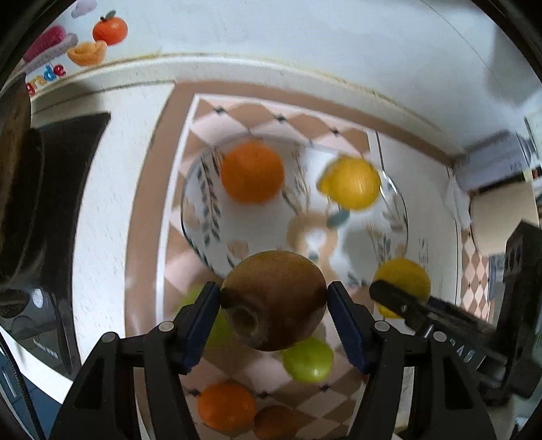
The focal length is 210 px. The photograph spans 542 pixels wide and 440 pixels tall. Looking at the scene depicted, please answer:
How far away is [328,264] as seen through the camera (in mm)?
230

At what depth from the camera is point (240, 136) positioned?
25.1 cm

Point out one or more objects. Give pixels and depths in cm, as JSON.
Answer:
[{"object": "checkered pink-and-brown mat", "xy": [236, 112], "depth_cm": 25.8}, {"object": "white bench", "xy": [109, 201], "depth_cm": 20.2}, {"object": "plate", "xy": [199, 236], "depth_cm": 19.8}, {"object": "orange", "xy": [252, 172], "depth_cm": 18.6}, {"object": "green fruit", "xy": [308, 360], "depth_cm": 16.6}, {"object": "yellow lemon", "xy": [351, 183], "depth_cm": 20.0}]

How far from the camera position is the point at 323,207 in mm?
247

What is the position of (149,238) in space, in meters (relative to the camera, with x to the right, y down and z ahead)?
(-0.135, 0.019, 0.205)

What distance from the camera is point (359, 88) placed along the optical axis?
264 mm

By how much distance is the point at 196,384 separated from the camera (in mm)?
181

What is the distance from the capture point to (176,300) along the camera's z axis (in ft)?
0.653

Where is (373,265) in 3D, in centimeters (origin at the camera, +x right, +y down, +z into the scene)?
(13.0, 5.7, 24.0)

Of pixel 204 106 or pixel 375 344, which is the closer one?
pixel 375 344

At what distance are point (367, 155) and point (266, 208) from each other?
0.186 m

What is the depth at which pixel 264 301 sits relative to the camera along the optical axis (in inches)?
3.96

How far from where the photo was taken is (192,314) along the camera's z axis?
8.1 cm

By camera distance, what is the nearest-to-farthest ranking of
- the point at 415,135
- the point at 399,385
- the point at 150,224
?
the point at 399,385, the point at 150,224, the point at 415,135

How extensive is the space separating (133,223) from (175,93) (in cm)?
19.4

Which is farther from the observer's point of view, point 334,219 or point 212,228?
point 334,219

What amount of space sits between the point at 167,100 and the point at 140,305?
270 mm

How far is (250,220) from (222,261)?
54 millimetres
